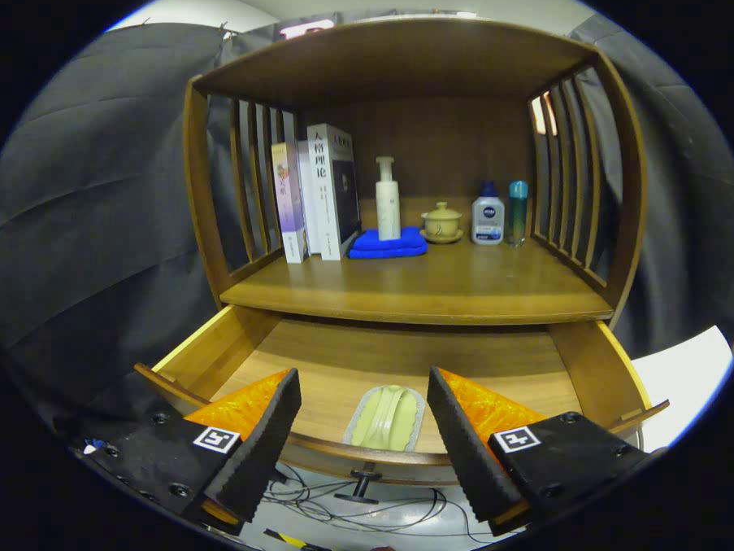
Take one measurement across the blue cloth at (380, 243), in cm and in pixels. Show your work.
True span ≈ 12.3 cm
Opposite edges: (353, 245), (425, 240)
Span in the image = sqrt((425 - 353)^2 + (245 - 240)^2) = 72 px
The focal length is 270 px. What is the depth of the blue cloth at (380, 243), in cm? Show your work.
Distance from the camera = focal length * true span / span in the image = 270 * 12.3 / 72 = 46.1 cm
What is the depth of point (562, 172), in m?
0.327
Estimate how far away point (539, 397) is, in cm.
24.5
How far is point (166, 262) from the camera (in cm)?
70.0
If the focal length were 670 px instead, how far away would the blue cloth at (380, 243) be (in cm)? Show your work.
Distance from the camera = focal length * true span / span in the image = 670 * 12.3 / 72 = 114.5 cm
